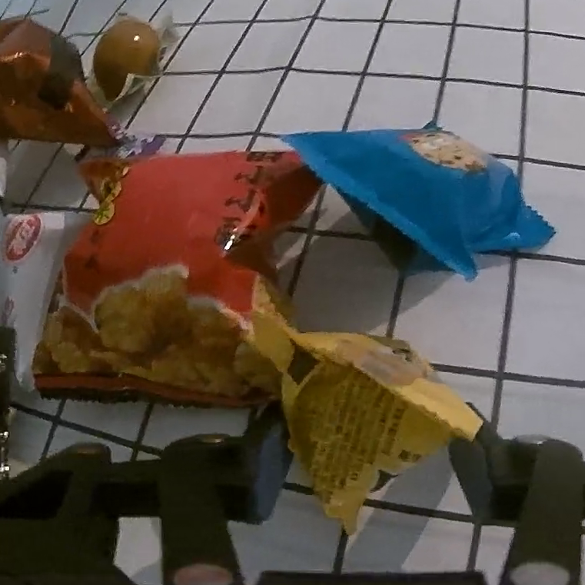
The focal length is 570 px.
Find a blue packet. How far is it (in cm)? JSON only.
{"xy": [426, 192], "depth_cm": 16.2}
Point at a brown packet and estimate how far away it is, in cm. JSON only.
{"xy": [24, 84], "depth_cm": 20.5}
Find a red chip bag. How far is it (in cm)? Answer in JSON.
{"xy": [165, 279], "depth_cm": 15.3}
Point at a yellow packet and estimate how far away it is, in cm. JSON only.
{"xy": [367, 407], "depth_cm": 12.5}
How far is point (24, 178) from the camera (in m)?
0.258
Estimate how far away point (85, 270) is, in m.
0.157
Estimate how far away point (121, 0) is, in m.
0.343
